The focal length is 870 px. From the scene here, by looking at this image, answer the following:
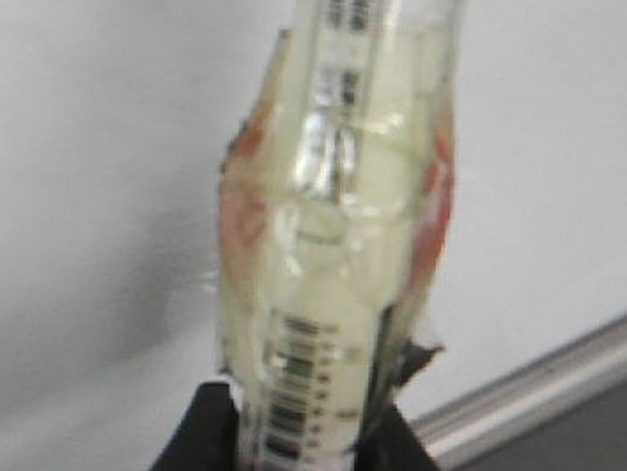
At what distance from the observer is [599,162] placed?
19.4 cm

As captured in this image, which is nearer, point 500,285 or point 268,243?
point 268,243

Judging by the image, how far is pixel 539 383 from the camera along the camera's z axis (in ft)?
0.729

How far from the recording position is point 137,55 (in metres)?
0.138

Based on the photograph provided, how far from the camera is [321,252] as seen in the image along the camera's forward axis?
0.279ft

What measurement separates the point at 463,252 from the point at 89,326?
0.081 metres

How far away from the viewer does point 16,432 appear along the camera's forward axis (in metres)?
0.167

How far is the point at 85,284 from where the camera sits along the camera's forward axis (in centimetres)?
15.6

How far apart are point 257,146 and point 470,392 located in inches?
5.64

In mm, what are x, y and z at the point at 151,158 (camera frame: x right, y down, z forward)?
(-28, -13, 148)

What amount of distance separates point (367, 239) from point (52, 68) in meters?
0.071

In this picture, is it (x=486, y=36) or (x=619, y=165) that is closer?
(x=486, y=36)

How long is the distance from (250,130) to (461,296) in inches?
4.57

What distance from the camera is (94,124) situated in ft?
0.460

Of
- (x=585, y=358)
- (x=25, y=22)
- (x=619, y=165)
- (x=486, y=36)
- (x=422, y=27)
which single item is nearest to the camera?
(x=422, y=27)

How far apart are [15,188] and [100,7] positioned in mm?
33

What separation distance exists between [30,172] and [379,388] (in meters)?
0.075

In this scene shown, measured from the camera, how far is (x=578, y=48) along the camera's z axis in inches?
6.88

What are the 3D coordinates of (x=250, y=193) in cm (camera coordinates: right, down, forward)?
(-0.7, -0.4, 9.0)

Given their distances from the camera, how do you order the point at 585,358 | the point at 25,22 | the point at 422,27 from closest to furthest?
1. the point at 422,27
2. the point at 25,22
3. the point at 585,358

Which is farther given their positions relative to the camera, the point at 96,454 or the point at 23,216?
the point at 96,454

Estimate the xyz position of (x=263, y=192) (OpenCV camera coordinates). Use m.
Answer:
(-0.005, -0.004, 0.088)

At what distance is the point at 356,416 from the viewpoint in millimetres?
92
